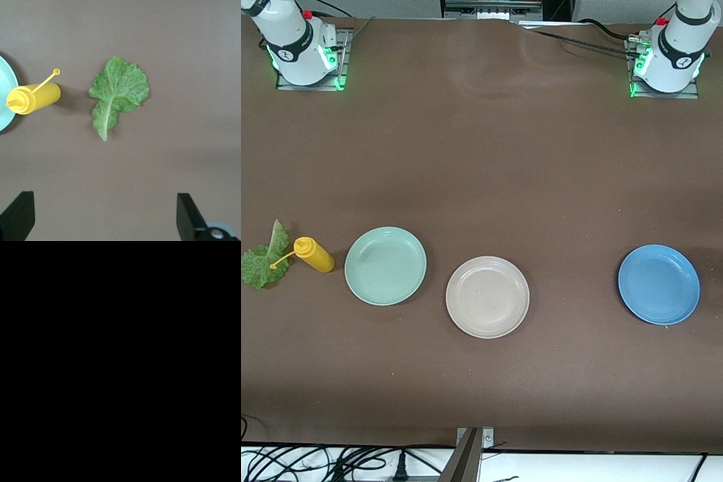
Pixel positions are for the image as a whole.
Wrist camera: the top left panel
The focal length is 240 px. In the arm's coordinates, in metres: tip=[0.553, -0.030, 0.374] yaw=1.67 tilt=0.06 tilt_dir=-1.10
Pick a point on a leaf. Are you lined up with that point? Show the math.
Leaf: at (117, 93)
Going straight down, the gripper lands at: (127, 113)
Error right in the picture ≈ -0.020 m
Error up in the picture ≈ 0.046 m
Picture right, in the arm's axes = (cos(yaw), sin(yaw)) = (cos(1.67), sin(1.67)) = (-0.099, 0.995)
Picture up, in the arm's axes = (-sin(yaw), cos(yaw)) = (-0.995, -0.099)
Move = error right · picture right + error up · picture up = -0.020 · (-0.099, 0.995) + 0.046 · (-0.995, -0.099) = (-0.044, -0.024) m
Goal = tip + move = (0.553, -0.030) + (-0.044, -0.024) = (0.509, -0.054) m
Length of the move = √((-0.044)² + (-0.024)²) = 0.050 m
Lined up (within 0.02 m)? 0.050 ≥ 0.02, so no
